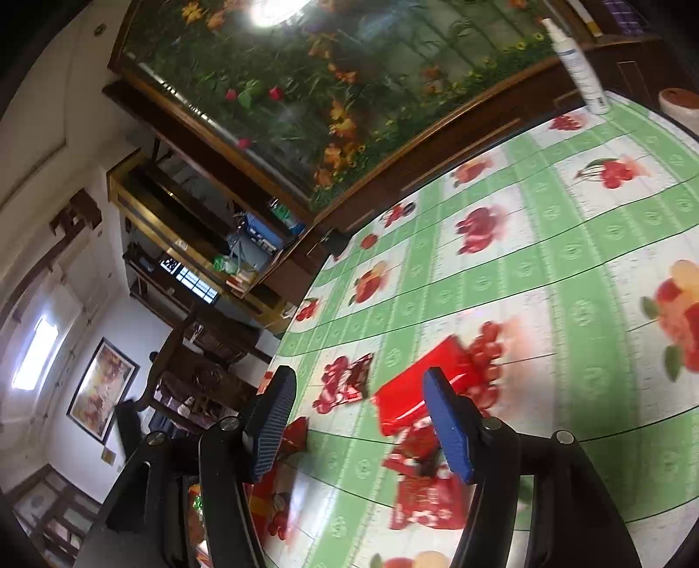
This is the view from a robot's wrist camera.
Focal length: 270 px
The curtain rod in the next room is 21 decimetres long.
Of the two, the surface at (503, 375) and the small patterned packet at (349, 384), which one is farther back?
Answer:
the small patterned packet at (349, 384)
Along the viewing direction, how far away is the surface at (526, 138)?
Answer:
0.333 m
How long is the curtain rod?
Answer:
The curtain rod is 21 decimetres long.
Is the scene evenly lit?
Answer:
No, there are bright glare spots from the lights while other areas are quite dark.
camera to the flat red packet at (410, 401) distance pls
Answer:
0.214 m
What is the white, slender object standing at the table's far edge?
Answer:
It looks like a white plastic bottle with a narrow top.
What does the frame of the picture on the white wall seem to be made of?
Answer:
It seems to be made of dark wood.
